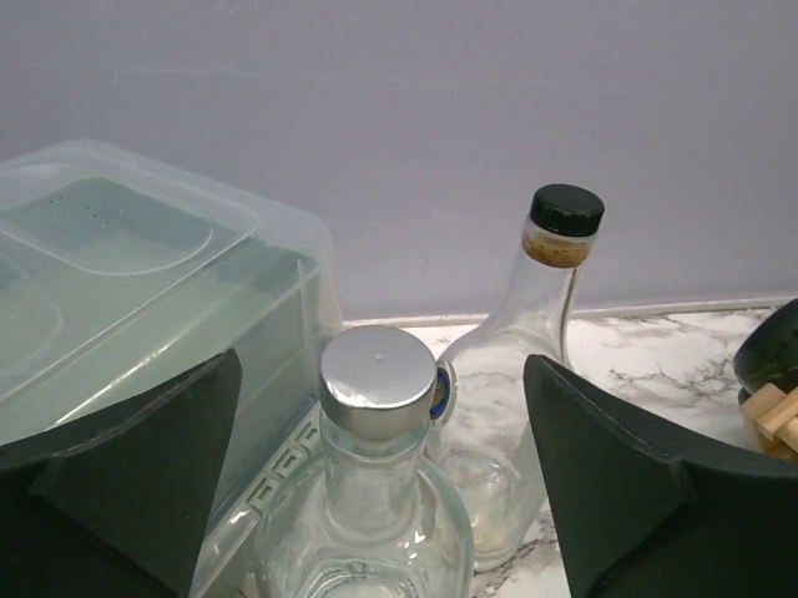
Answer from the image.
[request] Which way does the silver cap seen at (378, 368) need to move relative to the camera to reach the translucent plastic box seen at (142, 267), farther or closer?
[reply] farther
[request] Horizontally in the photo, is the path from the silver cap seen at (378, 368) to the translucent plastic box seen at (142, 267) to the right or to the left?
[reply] left
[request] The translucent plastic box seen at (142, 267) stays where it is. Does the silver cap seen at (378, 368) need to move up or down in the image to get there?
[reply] up
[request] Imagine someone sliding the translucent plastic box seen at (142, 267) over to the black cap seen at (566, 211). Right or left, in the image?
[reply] right
